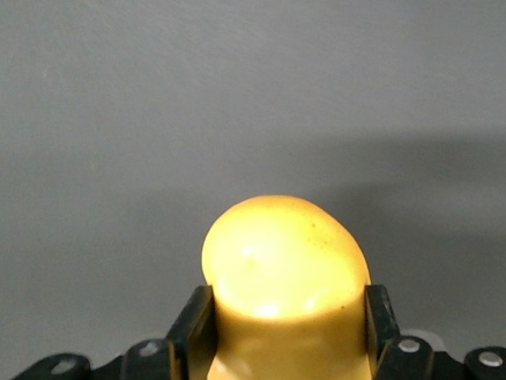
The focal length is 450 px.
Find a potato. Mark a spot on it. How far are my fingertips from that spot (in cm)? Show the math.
Where the fingertips would meet: pixel (292, 327), depth ≈ 16.4 cm
Potato: pixel (281, 274), depth ≈ 14.0 cm
Ahead = object depth − fingertip depth = 14.0 − 16.4 = -2.4 cm
Right of the fingertips ≈ -0.2 cm
Down from the fingertips ≈ -2.6 cm
Total distance = √(ahead² + right² + down²) = √((-2.4)² + (-0.2)² + (-2.6)²) = 3.5 cm
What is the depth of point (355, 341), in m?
0.146
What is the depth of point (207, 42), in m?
0.255
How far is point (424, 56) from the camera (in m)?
0.252
